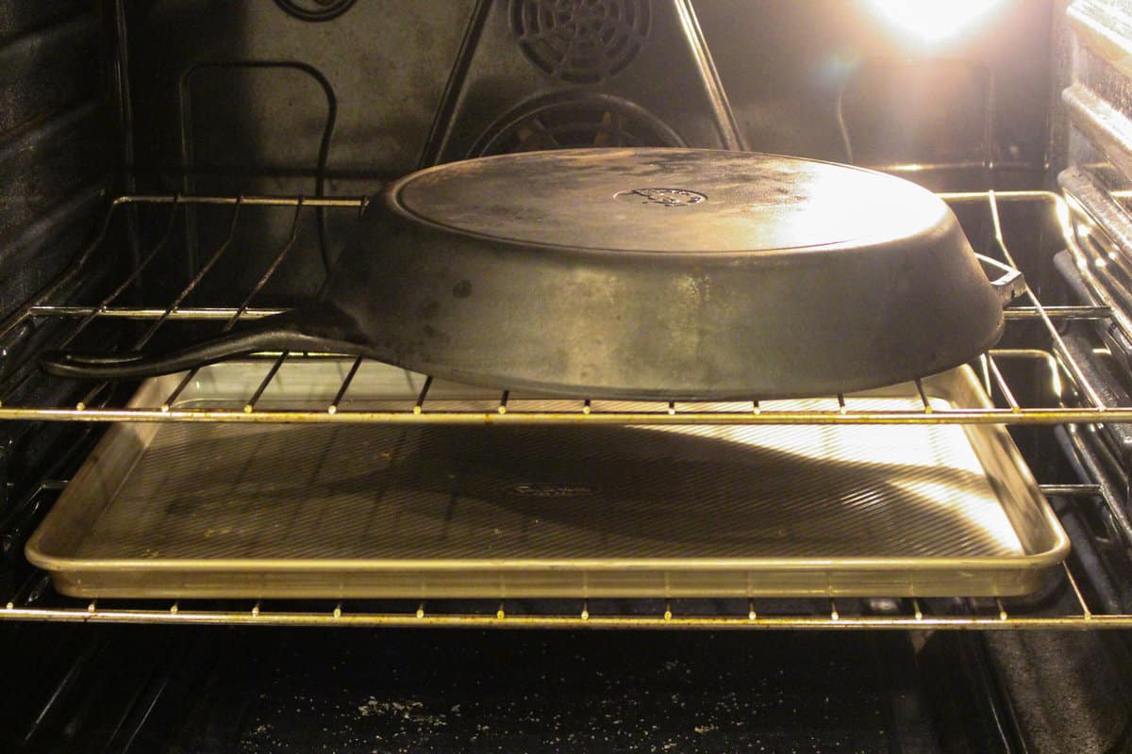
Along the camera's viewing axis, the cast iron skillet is 80 centimetres out.
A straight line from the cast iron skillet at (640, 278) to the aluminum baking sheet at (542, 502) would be 18 centimetres long.
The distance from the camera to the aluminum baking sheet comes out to 93 centimetres.
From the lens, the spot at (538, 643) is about 100 centimetres away.
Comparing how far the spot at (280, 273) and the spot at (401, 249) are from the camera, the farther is the spot at (280, 273).
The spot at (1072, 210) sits 105 centimetres from the camera.
